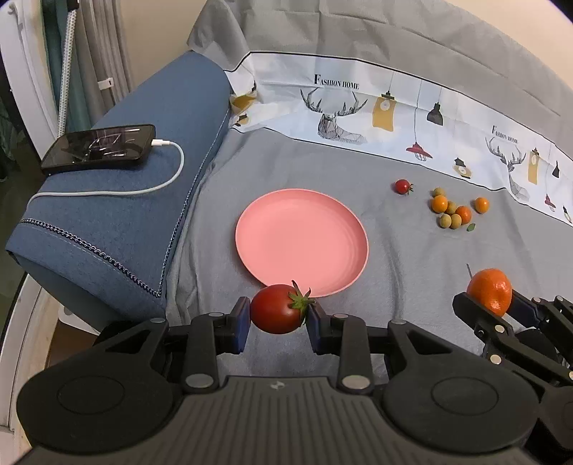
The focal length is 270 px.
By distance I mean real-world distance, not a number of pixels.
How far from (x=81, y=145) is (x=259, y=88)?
0.51m

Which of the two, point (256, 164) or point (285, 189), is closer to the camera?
point (285, 189)

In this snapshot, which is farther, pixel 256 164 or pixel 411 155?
pixel 411 155

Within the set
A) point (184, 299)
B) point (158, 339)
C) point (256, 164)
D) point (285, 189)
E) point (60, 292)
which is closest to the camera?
point (158, 339)

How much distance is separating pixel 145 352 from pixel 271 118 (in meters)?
0.66

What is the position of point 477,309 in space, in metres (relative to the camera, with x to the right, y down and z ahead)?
(0.131, 0.046, 0.137)

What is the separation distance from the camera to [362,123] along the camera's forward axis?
64.3cm

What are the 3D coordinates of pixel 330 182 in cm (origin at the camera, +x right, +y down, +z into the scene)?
(9.9, -11.3, 51.2)

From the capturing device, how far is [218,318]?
0.10 m

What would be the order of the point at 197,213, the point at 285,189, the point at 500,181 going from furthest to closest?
the point at 500,181 → the point at 285,189 → the point at 197,213

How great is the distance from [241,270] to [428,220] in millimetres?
374

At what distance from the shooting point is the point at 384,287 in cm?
37.7

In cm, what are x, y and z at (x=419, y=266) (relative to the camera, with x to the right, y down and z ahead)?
(23.4, 4.5, 40.1)

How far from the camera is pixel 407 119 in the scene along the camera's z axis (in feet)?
2.11

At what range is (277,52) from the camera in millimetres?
562

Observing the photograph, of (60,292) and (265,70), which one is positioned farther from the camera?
(265,70)

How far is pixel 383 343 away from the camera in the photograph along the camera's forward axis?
0.10 meters

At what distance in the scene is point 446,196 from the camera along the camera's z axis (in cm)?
52.1

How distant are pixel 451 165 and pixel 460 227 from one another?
0.756 ft

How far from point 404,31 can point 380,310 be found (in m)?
0.69

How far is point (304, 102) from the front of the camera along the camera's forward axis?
2.173 feet

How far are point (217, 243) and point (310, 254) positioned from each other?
140mm

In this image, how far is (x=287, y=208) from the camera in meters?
0.45
